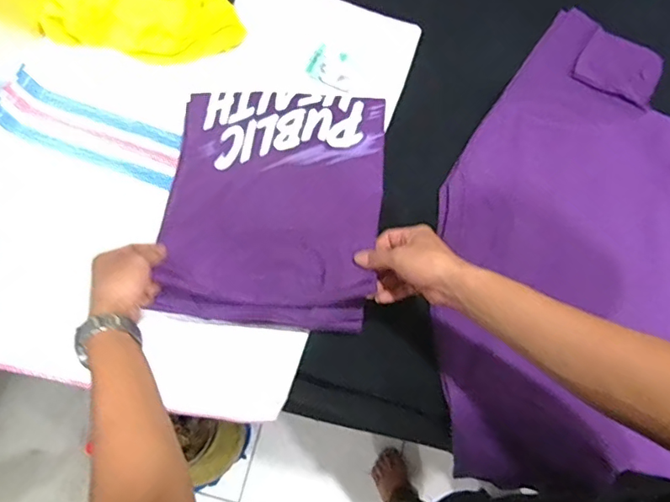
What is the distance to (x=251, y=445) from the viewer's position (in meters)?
1.38

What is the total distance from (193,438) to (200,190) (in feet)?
2.49

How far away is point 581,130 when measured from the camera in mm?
791

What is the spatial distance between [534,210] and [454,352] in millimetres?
247

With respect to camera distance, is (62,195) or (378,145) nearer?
(378,145)

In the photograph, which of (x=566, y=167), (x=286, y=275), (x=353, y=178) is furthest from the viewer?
(x=566, y=167)

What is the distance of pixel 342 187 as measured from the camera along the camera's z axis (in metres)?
0.69

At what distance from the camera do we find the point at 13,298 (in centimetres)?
74.6

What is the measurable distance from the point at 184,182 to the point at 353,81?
31.9 centimetres

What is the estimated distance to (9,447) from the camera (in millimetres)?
956

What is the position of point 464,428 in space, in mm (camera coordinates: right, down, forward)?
(165, 226, 657)

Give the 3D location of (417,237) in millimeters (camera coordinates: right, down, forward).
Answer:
(94, -15, 588)

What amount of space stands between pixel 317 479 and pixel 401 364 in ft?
2.73

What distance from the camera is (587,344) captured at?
469 mm

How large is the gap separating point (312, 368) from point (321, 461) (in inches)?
31.44

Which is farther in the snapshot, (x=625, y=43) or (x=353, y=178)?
(x=625, y=43)

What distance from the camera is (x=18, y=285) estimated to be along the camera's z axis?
755 millimetres

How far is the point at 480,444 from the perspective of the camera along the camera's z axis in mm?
663

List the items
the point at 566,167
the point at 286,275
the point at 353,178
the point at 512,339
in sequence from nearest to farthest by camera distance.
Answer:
the point at 512,339
the point at 286,275
the point at 353,178
the point at 566,167

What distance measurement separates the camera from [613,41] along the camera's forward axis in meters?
0.85

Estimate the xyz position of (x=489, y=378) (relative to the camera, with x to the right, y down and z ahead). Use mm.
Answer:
(195, 161, 653)

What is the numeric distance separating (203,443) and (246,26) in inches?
36.69

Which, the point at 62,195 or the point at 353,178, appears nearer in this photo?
the point at 353,178
